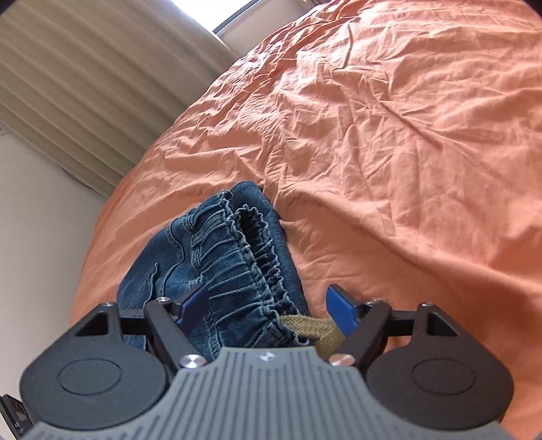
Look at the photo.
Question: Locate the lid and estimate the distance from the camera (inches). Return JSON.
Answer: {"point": null, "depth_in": null}

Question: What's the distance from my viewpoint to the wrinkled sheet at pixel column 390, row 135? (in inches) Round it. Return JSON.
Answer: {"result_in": 8}

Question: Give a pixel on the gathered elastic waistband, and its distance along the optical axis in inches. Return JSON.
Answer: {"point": [237, 257], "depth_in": 8}

